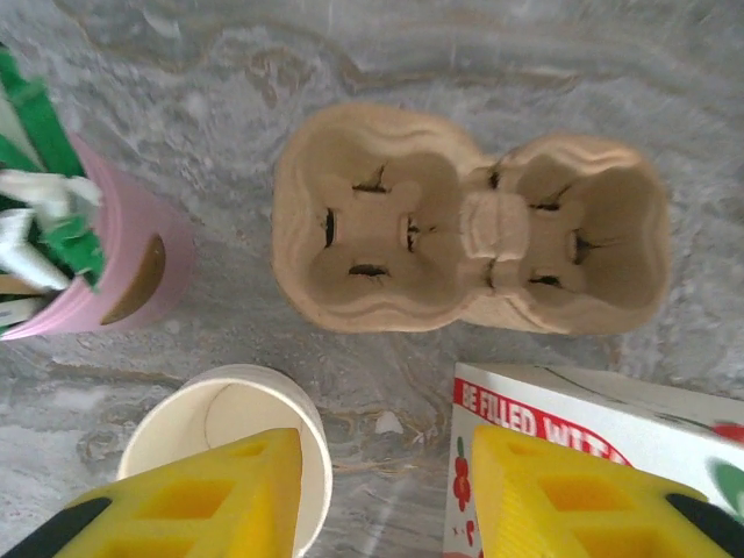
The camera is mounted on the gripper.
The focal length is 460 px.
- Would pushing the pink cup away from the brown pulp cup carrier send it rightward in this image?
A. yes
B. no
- B
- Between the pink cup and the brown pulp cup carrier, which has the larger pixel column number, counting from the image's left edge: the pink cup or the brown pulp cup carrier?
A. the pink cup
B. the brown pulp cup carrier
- B
